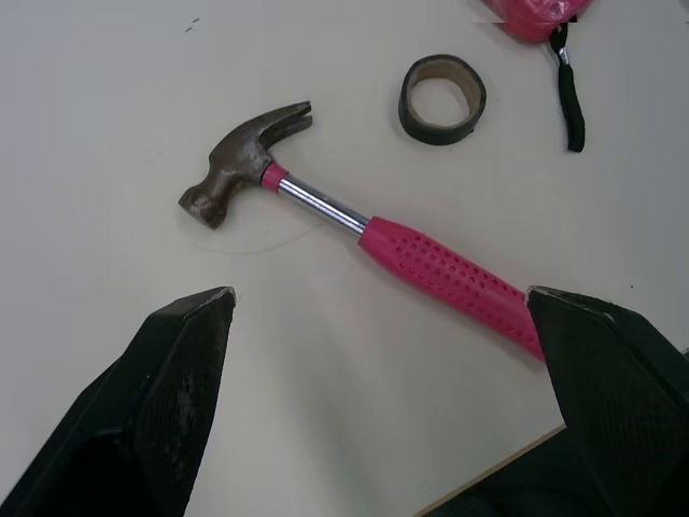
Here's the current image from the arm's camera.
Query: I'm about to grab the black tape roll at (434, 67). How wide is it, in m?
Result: Approx. 0.040 m.
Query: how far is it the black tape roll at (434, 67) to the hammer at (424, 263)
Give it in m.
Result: Approx. 0.102 m.
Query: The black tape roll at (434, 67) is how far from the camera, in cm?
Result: Approx. 21.0 cm.
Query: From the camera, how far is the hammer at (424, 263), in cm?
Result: Approx. 18.3 cm.
